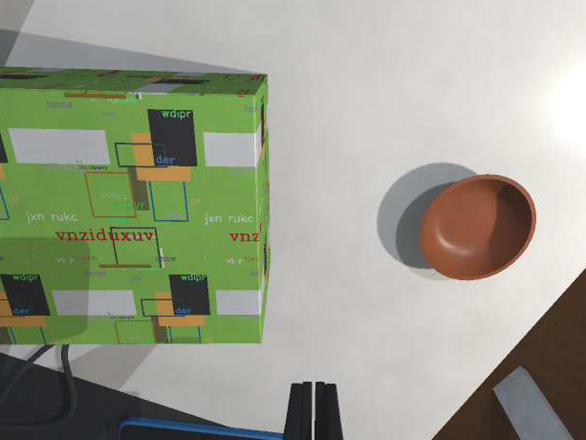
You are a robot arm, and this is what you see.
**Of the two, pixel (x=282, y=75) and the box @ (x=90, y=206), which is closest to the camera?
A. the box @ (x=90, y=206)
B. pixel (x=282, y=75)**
A.

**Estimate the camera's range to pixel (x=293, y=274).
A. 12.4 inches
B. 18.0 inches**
A.

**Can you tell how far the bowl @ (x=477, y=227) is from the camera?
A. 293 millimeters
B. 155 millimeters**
A.

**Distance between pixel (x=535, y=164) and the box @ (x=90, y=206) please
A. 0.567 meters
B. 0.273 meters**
B.

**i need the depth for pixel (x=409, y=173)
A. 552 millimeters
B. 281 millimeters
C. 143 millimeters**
B.

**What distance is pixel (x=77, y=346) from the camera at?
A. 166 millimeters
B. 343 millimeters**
B.

